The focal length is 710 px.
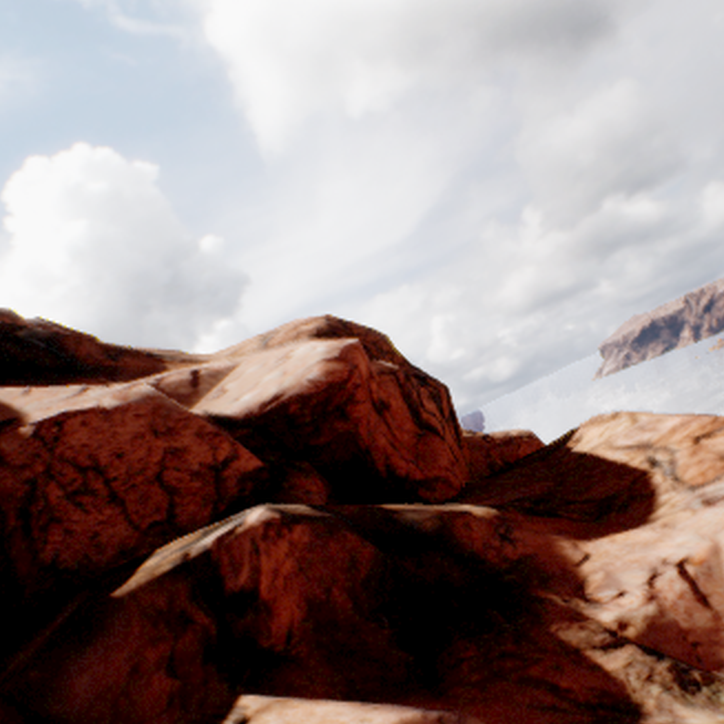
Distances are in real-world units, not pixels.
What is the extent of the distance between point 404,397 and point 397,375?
849 millimetres

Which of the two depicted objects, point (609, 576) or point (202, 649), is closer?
point (202, 649)

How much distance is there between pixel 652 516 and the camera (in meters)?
15.4

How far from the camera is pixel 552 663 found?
10702 mm

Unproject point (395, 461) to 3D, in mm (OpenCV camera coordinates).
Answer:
(1022, 2963, 20262)

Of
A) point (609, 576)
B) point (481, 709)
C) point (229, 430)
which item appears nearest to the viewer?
point (481, 709)

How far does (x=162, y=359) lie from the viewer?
26.8 metres

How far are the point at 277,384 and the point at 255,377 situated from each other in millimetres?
1883

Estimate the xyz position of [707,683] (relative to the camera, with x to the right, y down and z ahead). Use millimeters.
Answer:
(5329, 4941, 9590)

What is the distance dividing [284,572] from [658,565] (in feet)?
24.3

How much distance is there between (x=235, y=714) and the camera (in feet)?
29.1

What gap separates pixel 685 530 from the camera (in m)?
14.2

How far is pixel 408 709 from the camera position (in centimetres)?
798

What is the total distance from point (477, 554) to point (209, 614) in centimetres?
583

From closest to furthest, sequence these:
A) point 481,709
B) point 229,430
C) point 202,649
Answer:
point 481,709 → point 202,649 → point 229,430

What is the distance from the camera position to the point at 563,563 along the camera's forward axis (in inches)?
560

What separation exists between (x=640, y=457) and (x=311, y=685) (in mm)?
11752

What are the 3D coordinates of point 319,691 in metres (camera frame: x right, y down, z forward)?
(-0.65, 5.05, 10.29)

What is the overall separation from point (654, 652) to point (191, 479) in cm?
1003

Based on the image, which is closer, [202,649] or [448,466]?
[202,649]

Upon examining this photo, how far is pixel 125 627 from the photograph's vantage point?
10.8 meters

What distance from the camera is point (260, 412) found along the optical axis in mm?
19211

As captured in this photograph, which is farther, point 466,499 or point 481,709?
point 466,499
